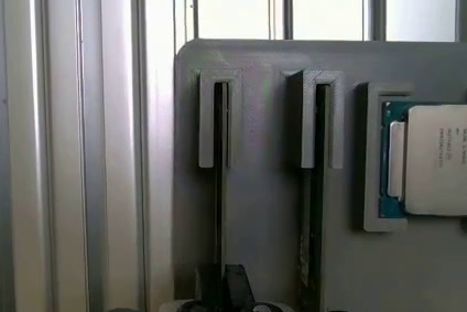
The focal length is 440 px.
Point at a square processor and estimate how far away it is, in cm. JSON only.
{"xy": [446, 153], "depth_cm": 16.2}
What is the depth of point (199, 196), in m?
0.18
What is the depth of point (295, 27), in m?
0.18
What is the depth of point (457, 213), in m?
0.16
